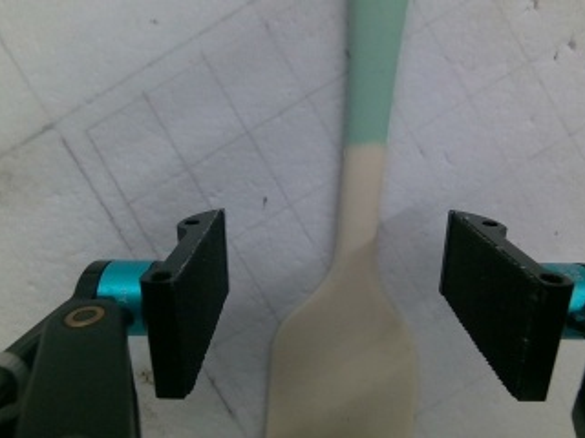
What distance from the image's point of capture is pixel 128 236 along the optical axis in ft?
0.372

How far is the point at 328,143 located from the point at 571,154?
70 mm

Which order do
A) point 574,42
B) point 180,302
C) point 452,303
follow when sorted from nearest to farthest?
point 180,302, point 452,303, point 574,42

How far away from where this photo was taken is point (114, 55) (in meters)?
0.111

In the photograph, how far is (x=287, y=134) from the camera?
0.112 meters

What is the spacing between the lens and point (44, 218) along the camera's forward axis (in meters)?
0.113

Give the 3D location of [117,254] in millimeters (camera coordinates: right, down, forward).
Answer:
(-50, 10, 114)

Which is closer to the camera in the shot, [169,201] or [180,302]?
[180,302]

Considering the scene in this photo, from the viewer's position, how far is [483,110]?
111 mm

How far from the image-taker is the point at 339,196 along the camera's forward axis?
0.113 meters

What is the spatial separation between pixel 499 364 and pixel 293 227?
2.39 inches

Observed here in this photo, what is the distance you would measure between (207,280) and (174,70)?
0.211 ft

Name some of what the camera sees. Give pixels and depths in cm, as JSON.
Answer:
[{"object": "beige blade", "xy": [344, 356], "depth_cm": 11.3}]

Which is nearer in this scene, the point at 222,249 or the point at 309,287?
the point at 222,249

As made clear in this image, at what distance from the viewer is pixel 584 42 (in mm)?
110

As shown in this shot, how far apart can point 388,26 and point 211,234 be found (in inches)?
3.01

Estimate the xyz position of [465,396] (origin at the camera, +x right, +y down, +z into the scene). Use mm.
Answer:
(50, 52, 114)

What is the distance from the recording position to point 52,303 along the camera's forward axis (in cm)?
11.4
